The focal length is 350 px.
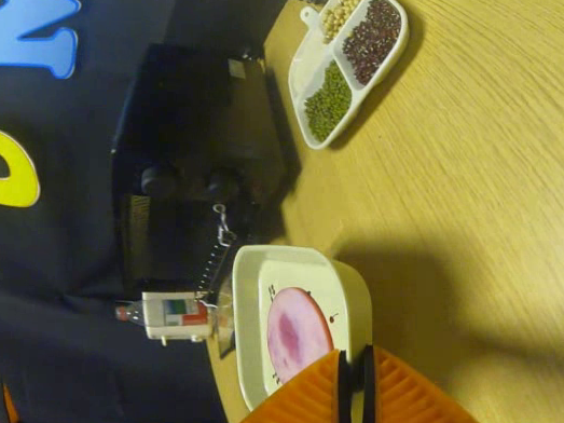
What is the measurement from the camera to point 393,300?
0.21 m

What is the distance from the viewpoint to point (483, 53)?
15.1 cm

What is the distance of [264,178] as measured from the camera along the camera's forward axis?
36.0cm

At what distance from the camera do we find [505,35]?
0.14m

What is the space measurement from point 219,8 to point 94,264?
2.615 ft

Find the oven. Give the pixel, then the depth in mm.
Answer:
[198, 159], 314 mm

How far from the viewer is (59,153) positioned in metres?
0.67

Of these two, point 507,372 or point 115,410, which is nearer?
point 507,372

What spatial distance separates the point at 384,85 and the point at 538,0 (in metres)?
0.14

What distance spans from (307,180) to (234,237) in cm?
11.5

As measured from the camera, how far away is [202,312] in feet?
2.19

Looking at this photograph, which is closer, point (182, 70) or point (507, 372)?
point (507, 372)

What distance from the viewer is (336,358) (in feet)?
0.41

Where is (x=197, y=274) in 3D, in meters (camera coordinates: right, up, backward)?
(-0.137, -0.113, -0.534)

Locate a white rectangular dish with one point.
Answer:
(263, 276)

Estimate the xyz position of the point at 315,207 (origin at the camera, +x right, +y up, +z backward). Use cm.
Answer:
(3.1, 0.4, -32.0)

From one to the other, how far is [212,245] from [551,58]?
42.7 cm

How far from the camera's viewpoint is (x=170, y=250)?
465 mm

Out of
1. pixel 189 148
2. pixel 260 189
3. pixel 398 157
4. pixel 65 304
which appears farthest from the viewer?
pixel 65 304
